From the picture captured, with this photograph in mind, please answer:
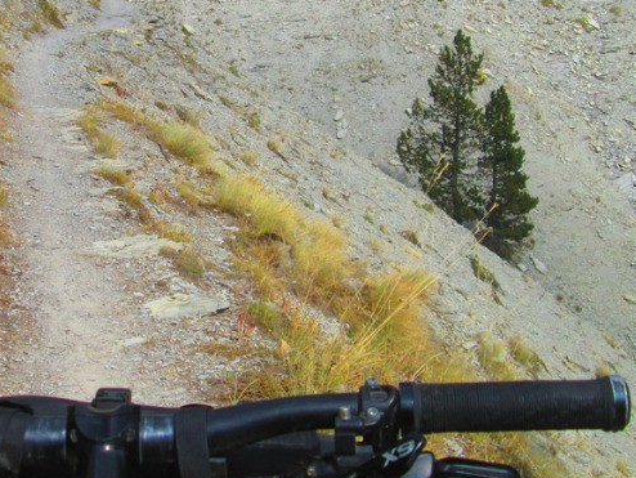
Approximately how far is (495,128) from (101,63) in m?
16.3

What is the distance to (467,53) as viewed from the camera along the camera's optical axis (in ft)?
97.4

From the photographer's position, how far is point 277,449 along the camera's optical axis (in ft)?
5.17

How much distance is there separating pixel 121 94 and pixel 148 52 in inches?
186

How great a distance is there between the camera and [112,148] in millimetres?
9735

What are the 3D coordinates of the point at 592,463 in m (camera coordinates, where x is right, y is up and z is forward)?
(3.03, -2.49, 10.09)

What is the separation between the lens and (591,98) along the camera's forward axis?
109 ft

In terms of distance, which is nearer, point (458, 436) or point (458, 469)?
point (458, 469)

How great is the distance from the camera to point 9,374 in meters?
5.26

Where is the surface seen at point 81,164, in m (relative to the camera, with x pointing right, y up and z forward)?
(-2.57, 0.81, 9.08)

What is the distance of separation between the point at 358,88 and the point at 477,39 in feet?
19.0

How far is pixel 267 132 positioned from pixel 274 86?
14.4m

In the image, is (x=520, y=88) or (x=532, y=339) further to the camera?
(x=520, y=88)

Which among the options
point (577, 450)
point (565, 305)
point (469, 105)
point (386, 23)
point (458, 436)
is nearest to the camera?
point (458, 436)

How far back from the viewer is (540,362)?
13.1m

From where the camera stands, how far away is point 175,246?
7678 millimetres

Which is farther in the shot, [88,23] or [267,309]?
[88,23]

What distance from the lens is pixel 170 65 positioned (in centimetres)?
1802

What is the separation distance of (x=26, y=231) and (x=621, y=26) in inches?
1287

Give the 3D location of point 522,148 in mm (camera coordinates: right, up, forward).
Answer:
(6629, 2995, 28982)

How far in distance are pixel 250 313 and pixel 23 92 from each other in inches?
244

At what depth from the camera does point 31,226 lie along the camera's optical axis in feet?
24.2

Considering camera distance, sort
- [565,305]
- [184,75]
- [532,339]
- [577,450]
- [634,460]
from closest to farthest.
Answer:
[577,450] → [634,460] → [532,339] → [184,75] → [565,305]
